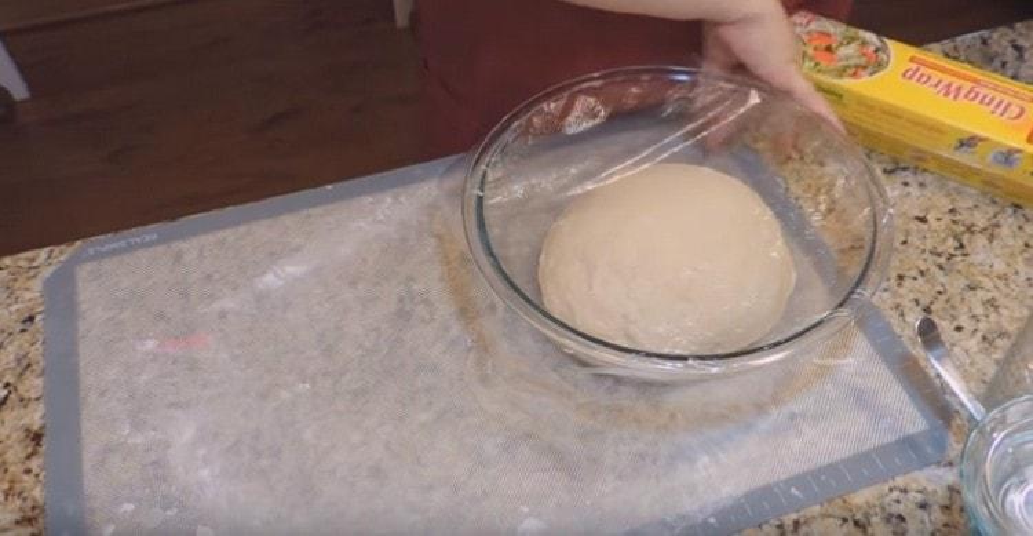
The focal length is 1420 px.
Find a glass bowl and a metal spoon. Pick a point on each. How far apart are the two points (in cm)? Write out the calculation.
Glass bowl: pixel (678, 132), depth ~ 94.9 cm
Metal spoon: pixel (946, 365), depth ~ 82.7 cm
Difference in the image plane ~ 20.5 cm
Depth difference = 94.9 - 82.7 = 12.2 cm
Distance = sqrt(difference in the image plane**2 + depth difference**2) = sqrt(20.5**2 + 12.2**2) = 23.9 cm
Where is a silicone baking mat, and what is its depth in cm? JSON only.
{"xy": [418, 393], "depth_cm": 84.4}
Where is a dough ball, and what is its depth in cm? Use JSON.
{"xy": [668, 263], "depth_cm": 85.5}
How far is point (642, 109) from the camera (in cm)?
95.8
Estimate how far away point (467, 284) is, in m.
0.890
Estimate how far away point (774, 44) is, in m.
0.889
